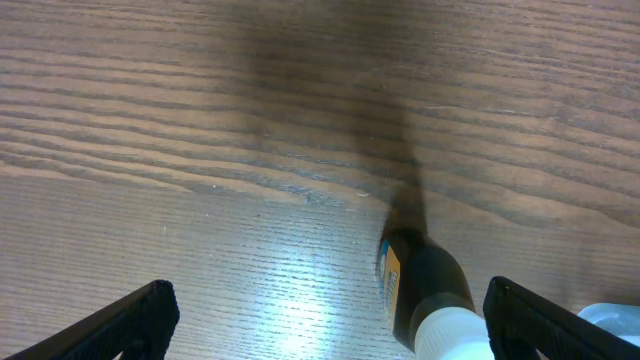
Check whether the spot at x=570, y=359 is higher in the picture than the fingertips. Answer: No.
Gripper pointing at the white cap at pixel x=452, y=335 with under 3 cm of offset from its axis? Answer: no
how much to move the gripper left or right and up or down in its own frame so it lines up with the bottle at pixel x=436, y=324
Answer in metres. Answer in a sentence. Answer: The sideways and vertical offset from the gripper's axis to the bottle at pixel x=436, y=324 is 0.041 m to the right and 0.023 m down.
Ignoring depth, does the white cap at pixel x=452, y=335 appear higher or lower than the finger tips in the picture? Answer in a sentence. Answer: In the picture, the white cap at pixel x=452, y=335 appears lower than the finger tips.
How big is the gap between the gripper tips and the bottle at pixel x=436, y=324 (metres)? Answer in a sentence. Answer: Distance from the claw tips to the bottle at pixel x=436, y=324 is estimated at 0.048 m.
